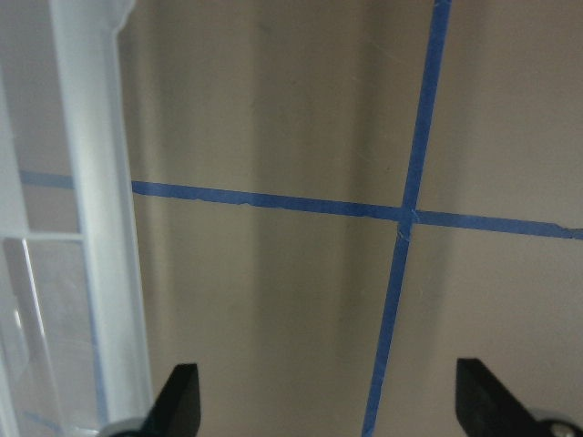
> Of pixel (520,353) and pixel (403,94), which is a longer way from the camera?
pixel (520,353)
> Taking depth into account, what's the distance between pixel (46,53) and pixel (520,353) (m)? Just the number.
0.407
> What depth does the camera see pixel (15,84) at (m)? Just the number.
0.293
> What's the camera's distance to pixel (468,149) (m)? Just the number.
0.281
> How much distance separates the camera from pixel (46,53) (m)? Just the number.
0.284
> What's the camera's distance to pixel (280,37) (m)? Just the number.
0.269
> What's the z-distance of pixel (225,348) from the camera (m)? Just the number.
0.350
